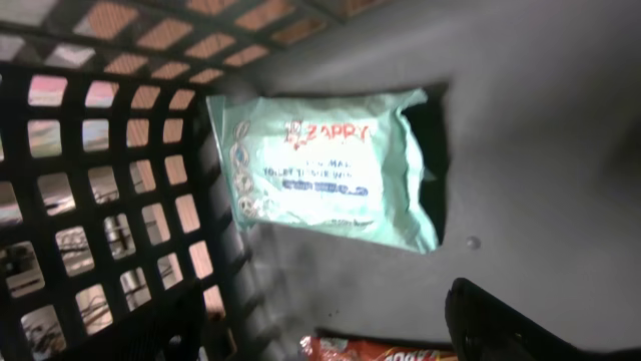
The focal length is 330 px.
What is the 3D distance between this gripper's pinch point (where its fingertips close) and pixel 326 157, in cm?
7.9

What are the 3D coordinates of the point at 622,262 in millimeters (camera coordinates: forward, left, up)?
(125, -116, -31)

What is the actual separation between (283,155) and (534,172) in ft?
0.380

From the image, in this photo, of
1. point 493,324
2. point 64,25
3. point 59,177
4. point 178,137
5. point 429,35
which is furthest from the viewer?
point 178,137

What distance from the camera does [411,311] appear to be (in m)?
0.179

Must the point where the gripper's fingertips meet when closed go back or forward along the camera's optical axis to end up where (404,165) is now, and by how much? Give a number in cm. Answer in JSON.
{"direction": "forward", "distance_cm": 5.1}

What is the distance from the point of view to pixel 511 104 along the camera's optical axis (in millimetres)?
135

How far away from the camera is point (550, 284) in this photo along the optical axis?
0.457 ft

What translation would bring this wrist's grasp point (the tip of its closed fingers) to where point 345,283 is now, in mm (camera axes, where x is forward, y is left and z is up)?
(105, -15, -29)

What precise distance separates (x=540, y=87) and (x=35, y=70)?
0.217m

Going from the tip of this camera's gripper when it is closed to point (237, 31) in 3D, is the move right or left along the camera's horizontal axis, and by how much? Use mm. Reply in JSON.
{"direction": "left", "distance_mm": 37}

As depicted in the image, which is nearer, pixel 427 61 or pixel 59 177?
pixel 427 61

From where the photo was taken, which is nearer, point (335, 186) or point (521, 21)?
point (521, 21)

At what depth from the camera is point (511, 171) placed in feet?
0.458

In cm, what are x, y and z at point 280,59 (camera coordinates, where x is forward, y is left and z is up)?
(18.1, 2.3, 6.8)

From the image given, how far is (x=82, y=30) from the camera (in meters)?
0.123

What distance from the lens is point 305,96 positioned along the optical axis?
18.7 cm

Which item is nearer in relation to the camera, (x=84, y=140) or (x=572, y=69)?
(x=572, y=69)

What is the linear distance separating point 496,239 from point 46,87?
22.6 centimetres

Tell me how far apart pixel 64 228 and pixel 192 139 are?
0.306 feet

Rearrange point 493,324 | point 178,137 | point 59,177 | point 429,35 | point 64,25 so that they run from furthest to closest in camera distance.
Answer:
point 178,137 → point 59,177 → point 429,35 → point 64,25 → point 493,324

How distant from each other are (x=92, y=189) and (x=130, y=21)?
11.1cm

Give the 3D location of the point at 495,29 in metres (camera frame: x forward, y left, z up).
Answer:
(0.131, -0.070, 0.062)

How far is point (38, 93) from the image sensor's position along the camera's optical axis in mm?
159

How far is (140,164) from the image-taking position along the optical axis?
0.209 m

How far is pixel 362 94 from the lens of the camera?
0.169 m

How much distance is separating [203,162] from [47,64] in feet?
0.359
